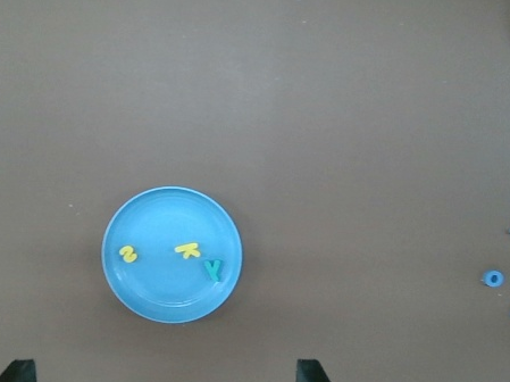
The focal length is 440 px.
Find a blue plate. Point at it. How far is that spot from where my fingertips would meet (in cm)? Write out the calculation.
Where the fingertips would meet: pixel (167, 369), depth: about 16.4 cm
Blue plate: pixel (158, 296), depth: about 65.3 cm
Forward = object depth - fingertip depth = 65.3 - 16.4 = 48.9 cm
Right of the fingertips: about -4.4 cm
Down from the fingertips: about 7.6 cm
Distance = sqrt(forward^2 + right^2 + down^2) = sqrt(48.9^2 + (-4.4)^2 + 7.6^2) = 49.7 cm
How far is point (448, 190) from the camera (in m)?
0.63
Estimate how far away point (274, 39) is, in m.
0.61
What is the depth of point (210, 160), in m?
0.63
